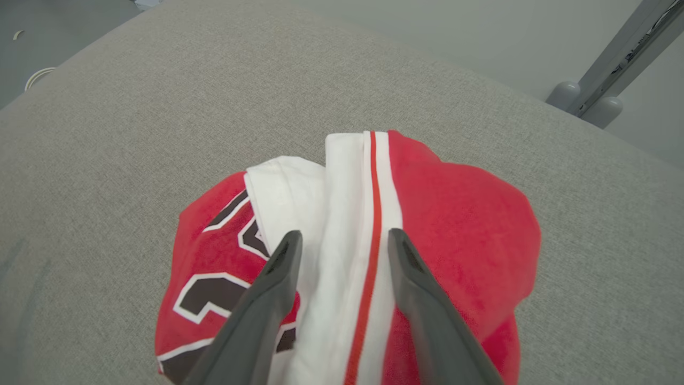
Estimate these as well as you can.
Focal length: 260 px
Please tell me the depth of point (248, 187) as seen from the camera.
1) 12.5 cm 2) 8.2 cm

1)

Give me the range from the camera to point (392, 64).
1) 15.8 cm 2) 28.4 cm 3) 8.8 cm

2)

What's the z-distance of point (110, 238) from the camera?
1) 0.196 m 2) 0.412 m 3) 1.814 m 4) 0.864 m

1)

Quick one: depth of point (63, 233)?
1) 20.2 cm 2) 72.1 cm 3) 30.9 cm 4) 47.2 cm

1)

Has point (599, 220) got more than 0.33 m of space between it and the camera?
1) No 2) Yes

1)

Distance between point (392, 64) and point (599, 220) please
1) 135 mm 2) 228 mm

2)

